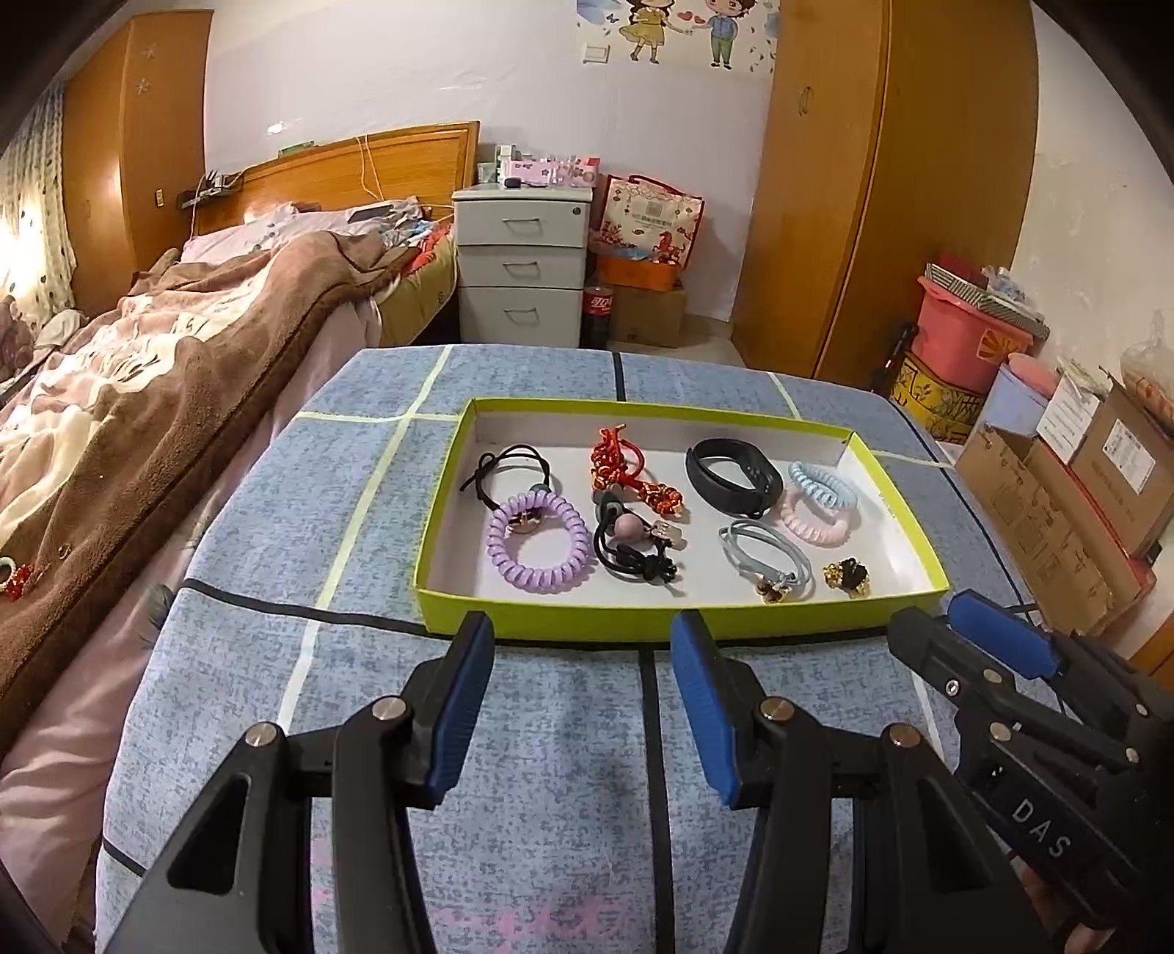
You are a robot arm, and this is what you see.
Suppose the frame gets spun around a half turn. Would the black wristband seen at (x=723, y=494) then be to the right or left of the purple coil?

left

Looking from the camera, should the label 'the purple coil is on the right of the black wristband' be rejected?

yes

